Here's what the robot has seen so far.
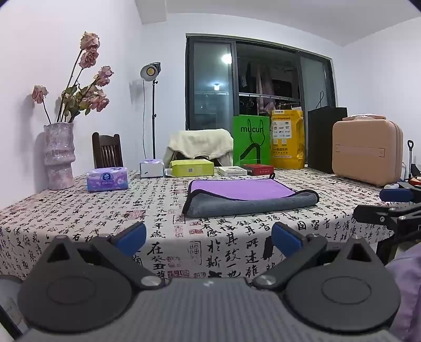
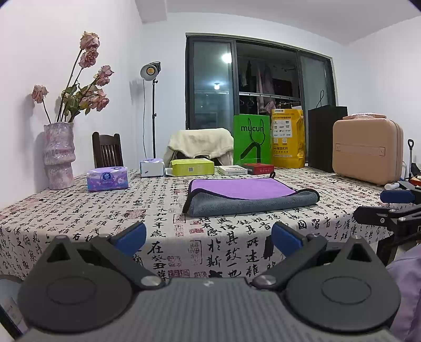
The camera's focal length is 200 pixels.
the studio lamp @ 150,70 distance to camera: 1.8 metres
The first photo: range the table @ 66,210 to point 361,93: 3.8 metres
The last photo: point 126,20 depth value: 1.4 metres
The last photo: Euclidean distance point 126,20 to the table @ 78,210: 2.0 metres
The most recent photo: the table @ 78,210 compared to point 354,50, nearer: The table @ 78,210
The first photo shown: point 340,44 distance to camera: 2.3 metres
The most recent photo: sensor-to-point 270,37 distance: 2.2 metres
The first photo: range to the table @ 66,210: 0.4 metres
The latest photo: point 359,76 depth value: 2.4 metres
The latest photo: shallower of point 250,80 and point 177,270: Point 177,270
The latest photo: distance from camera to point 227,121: 2.5 metres
